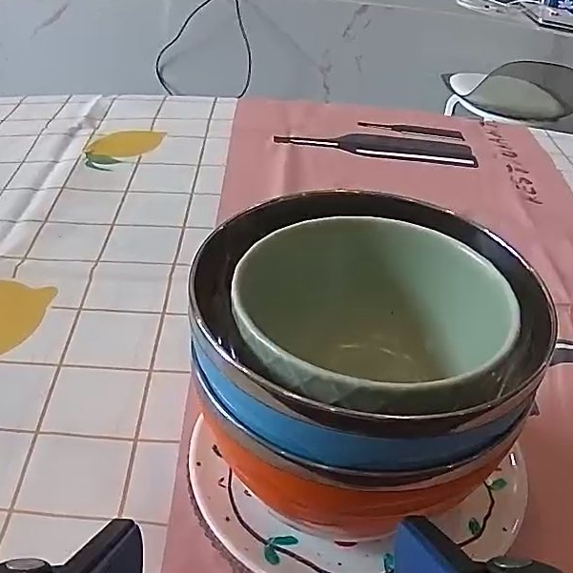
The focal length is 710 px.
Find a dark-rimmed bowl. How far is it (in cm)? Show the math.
Location: (213, 270)
Edge pixels: (192, 269), (549, 359)
Size in pixels = √((549 - 192)² + (359 - 269)²) = 368 px
Real size ≈ 11.9 cm
Distance = focal length · real size / size in pixels = 710 · 11.9 / 368 = 23.0 cm
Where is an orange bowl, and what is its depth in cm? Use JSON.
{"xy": [341, 494], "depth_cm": 21.5}
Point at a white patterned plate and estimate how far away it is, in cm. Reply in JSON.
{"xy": [322, 565], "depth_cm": 26.1}
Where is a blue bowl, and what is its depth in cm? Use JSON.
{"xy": [265, 399], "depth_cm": 20.3}
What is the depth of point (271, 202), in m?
0.268
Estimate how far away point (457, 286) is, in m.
0.254
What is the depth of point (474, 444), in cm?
20.6
